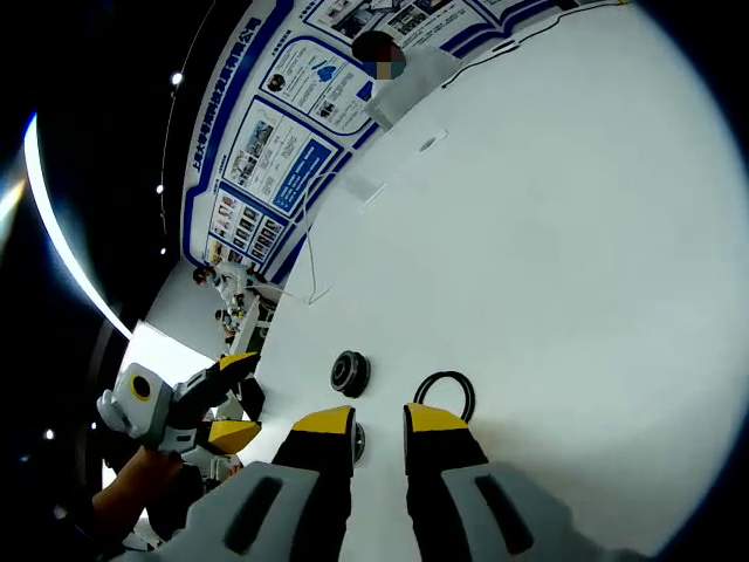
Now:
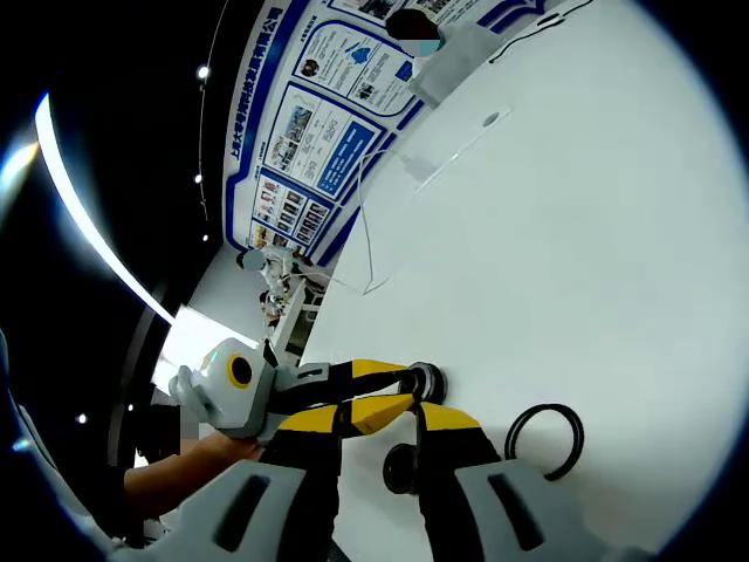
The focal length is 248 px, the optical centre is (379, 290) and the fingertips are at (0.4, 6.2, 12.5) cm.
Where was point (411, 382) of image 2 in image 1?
[339, 368]
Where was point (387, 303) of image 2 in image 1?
[327, 310]
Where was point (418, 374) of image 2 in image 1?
[345, 360]
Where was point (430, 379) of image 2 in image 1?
[354, 364]
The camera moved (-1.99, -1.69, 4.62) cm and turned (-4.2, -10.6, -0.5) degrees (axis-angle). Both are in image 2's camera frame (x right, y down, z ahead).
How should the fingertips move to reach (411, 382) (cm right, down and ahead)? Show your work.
Same point in image 1: (339, 368)
Lens distortion: small
Without the rotation = (339, 368) rotated by (4.2, 10.6, 0.5) degrees = (385, 347)
Parallax in y = 347 - 382 = -35 px
Pixels from centre = 347 - 290 = 57 px
Depth = (focal length × move down - pixels from centre × move ahead) / parallax = (248 × (-1.69) - 57 × 4.62) / (-35) = (-419.12 - 263.34) / (-35) = -682.46 / (-35) = 19.5 cm
Right of the camera ≈ 2.6 cm
Down from the camera ≈ 7.7 cm
Offset = (right, down, depth) - fingertips = (2.6, 7.7, 19.5) - (0.4, 6.2, 12.5) = (2.2, 1.5, 7.0) cm
Is that point where the fingertips would close? no
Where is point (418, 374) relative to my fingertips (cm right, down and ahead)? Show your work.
Same point in image 1: (345, 360)
Lens distortion: small
Without the rotation = (345, 360) rotated by (4.2, 10.6, 0.5) degrees = (391, 340)
Parallax in y = 340 - 374 = -34 px
Pixels from centre = 340 - 290 = 50 px
Depth = (focal length × move down - pixels from centre × move ahead) / parallax = (248 × (-1.69) - 50 × 4.62) / (-34) = (-419.12 - 231) / (-34) = -650.12 / (-34) = 19.1 cm
Right of the camera ≈ 3.1 cm
Down from the camera ≈ 6.8 cm
Offset = (right, down, depth) - fingertips = (3.1, 6.8, 19.1) - (0.4, 6.2, 12.5) = (2.7, 0.6, 6.6) cm
Is that point where the fingertips would close? no
